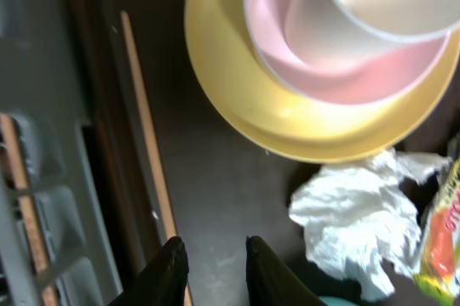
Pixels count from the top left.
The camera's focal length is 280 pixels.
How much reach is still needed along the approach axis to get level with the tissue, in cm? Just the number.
6.2
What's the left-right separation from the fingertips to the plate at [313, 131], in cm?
right 7.3
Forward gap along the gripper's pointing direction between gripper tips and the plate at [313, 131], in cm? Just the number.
11.3
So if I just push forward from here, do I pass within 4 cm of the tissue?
no
